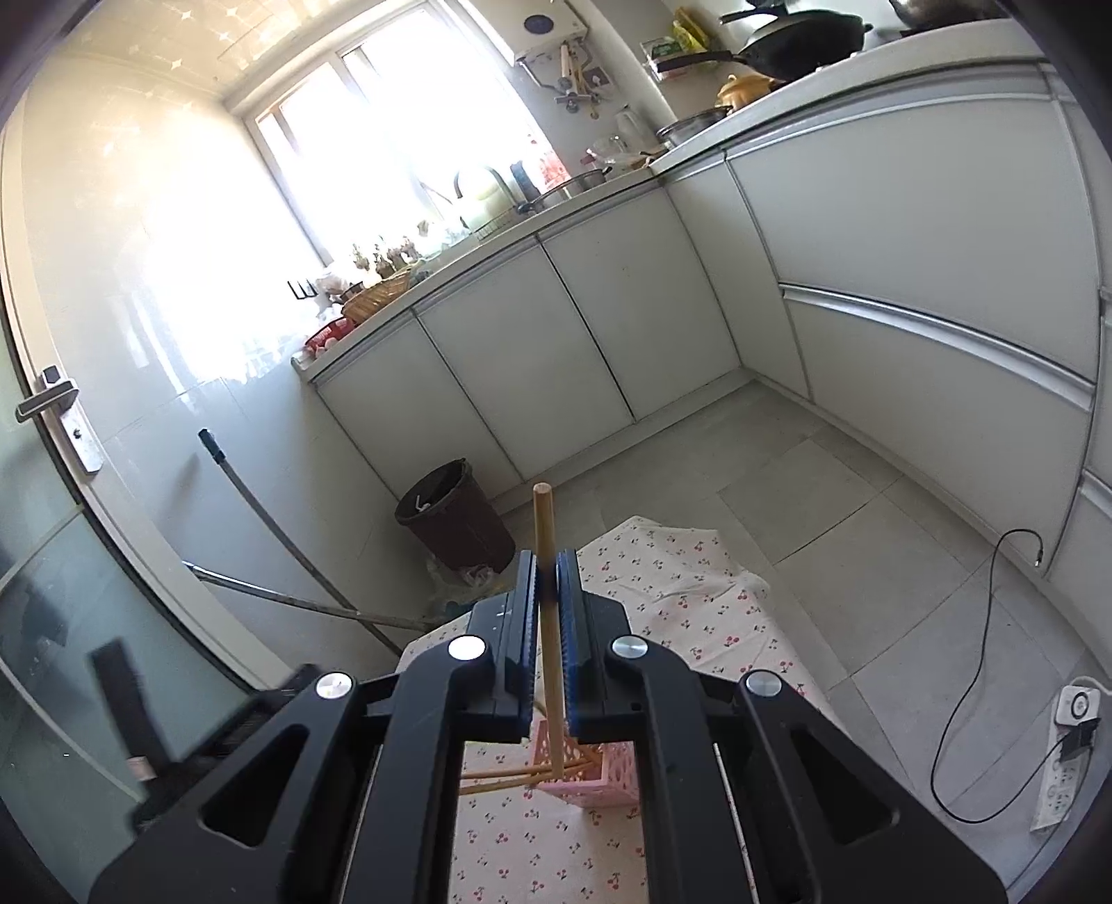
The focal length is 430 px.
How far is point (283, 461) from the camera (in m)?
0.918
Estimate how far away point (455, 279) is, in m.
1.093
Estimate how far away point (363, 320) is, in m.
1.194
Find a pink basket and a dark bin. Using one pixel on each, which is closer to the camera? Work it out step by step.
Pink basket: pixel (611, 783), depth: about 27.4 cm
Dark bin: pixel (445, 506), depth: about 107.4 cm
Depths: 27.4 < 107.4
Closer to the camera: pink basket
